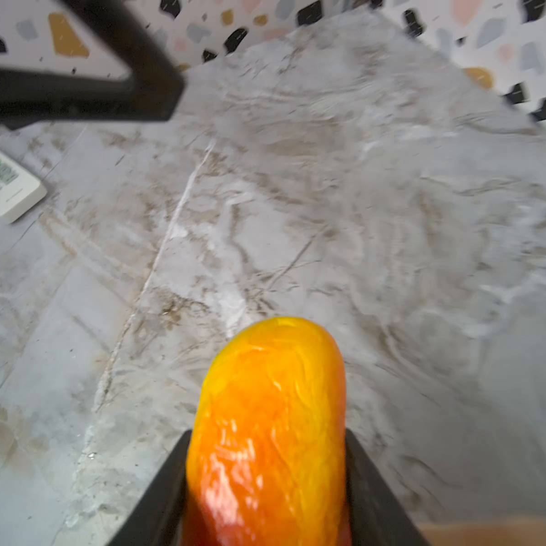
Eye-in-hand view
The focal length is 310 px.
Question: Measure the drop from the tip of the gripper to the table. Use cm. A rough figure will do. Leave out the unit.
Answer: 15

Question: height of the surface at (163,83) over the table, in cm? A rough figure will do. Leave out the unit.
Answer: 20

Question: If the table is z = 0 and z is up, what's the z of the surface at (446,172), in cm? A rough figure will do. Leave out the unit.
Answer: 0

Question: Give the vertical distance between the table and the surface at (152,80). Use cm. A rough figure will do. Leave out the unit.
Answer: 20

